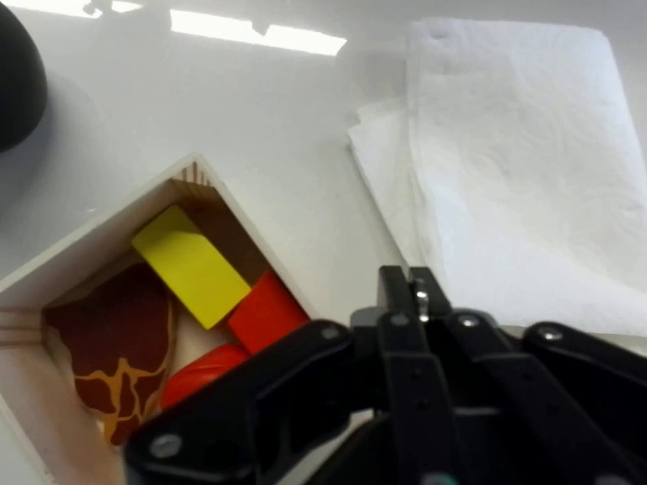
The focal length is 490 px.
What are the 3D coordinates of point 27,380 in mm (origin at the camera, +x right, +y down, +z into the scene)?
(-139, 65, 229)

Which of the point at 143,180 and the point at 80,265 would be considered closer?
the point at 80,265

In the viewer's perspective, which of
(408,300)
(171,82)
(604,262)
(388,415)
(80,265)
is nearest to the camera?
(388,415)

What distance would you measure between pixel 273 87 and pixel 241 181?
2.38 inches

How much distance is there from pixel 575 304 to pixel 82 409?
0.257 meters

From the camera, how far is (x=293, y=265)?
0.909ft

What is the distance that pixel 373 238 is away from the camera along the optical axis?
0.281 m

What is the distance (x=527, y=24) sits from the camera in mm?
285

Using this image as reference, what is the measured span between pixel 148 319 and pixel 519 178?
21.5cm

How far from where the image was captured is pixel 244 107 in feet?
0.951

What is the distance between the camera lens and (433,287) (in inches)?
5.97

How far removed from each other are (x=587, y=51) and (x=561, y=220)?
0.102m

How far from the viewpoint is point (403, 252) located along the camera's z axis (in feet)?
0.867

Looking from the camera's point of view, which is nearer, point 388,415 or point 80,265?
point 388,415

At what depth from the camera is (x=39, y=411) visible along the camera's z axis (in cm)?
22.1

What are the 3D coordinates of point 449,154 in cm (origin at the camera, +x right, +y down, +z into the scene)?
(7.0, -4.9, 27.9)

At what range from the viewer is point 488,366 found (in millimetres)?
101

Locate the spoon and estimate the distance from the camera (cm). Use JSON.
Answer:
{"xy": [422, 300], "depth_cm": 14.4}
